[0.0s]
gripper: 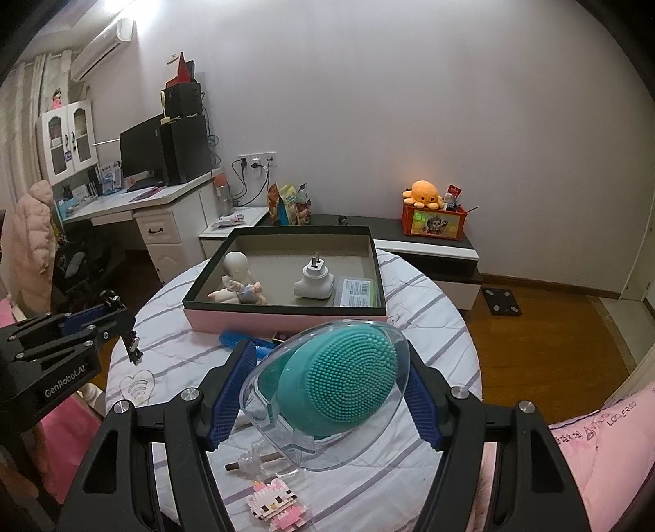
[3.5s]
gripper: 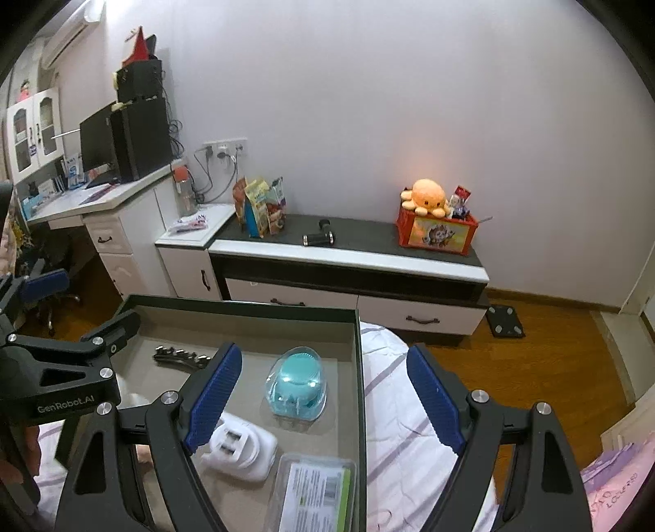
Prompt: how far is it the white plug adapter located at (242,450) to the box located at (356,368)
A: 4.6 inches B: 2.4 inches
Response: A: 4.6 inches

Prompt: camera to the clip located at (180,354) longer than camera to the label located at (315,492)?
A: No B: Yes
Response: B: Yes

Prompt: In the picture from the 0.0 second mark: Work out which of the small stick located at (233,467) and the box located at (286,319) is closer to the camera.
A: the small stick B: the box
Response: A: the small stick

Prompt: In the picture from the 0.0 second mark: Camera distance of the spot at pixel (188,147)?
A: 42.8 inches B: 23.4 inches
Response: A: 42.8 inches

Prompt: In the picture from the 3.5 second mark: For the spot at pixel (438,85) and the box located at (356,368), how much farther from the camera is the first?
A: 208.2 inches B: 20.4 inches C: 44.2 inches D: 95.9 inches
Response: B: 20.4 inches

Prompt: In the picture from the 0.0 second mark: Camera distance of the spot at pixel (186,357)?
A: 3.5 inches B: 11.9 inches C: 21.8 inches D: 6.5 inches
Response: B: 11.9 inches

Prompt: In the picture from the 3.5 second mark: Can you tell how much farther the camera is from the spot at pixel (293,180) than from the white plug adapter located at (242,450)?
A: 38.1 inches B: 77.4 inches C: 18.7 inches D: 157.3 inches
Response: A: 38.1 inches

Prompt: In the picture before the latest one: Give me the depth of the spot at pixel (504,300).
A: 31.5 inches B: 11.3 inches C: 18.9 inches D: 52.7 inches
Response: D: 52.7 inches

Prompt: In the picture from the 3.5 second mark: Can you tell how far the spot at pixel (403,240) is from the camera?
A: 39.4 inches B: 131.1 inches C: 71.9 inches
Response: A: 39.4 inches

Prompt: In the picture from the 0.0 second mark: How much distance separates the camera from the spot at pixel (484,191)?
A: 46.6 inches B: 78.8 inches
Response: A: 46.6 inches

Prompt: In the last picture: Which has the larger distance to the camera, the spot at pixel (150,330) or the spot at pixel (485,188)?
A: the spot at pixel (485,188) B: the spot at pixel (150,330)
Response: A: the spot at pixel (485,188)

